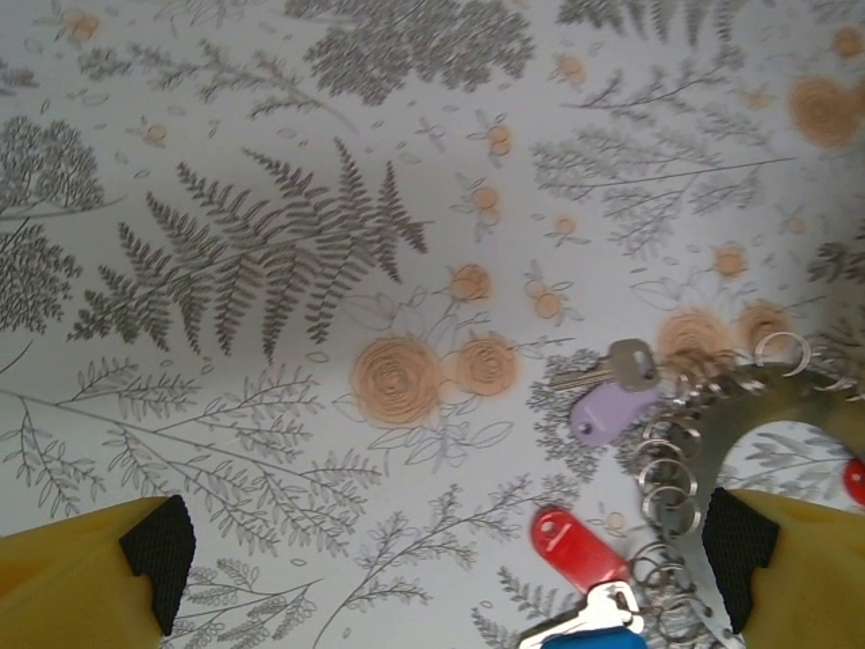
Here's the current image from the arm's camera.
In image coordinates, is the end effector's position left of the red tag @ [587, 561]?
yes
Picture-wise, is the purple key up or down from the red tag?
up
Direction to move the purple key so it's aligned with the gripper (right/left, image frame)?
left
